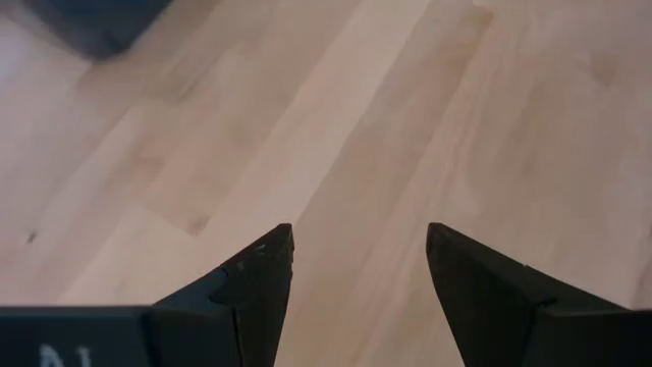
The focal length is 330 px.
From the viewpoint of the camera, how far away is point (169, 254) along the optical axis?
190 mm

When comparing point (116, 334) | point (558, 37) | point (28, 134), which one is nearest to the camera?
point (116, 334)

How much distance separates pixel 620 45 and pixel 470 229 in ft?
0.595

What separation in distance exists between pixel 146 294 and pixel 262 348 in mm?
141

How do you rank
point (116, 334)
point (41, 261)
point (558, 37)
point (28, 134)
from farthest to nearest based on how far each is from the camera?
point (558, 37), point (28, 134), point (41, 261), point (116, 334)

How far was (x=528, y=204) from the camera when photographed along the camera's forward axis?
0.198 meters

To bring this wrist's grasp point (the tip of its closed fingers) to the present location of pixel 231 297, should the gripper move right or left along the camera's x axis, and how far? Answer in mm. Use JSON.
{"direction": "left", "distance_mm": 28}

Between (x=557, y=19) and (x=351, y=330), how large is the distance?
26.1 cm

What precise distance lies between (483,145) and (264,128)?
5.55 inches

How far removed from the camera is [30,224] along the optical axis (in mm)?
196

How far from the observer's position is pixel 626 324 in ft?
0.137

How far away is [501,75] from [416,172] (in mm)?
96

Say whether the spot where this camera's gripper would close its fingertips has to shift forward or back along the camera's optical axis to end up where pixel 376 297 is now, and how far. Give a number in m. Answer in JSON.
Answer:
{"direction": "forward", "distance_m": 0.073}

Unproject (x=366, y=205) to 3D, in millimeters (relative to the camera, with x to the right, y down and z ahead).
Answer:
(22, 11, 198)

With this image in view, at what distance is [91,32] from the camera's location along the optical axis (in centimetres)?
20.8

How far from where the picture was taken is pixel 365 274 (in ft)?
0.610

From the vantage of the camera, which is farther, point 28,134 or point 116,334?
point 28,134

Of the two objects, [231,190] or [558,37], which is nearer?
[231,190]

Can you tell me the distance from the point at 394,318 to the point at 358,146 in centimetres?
10.4

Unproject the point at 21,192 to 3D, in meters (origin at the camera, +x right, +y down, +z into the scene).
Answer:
(-0.190, 0.003, 0.202)

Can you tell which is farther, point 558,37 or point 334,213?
point 558,37

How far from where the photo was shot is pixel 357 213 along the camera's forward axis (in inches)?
7.74

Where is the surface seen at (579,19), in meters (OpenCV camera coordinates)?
(0.184, -0.123, 0.240)

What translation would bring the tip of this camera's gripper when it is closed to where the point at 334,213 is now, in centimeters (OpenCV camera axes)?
(-0.7, -0.3, 8.7)

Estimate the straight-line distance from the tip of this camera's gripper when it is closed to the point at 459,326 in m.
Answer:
0.038

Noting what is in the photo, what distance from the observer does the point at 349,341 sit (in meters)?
0.176

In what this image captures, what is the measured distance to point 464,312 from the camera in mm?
82
